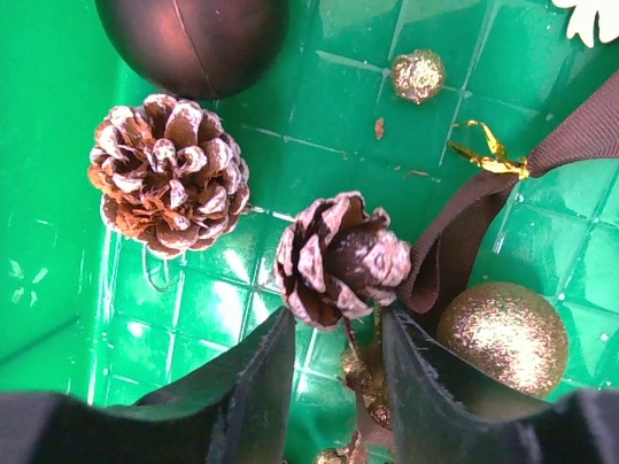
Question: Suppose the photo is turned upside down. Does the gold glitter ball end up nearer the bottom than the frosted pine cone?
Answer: no

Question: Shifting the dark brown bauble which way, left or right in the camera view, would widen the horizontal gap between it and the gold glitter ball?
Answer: left

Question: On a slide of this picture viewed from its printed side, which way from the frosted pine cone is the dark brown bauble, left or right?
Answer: left

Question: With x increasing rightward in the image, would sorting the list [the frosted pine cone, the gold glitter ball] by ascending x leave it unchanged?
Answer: yes

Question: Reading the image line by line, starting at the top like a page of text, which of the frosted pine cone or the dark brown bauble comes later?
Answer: the frosted pine cone

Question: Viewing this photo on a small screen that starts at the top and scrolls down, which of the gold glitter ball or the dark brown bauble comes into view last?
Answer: the gold glitter ball

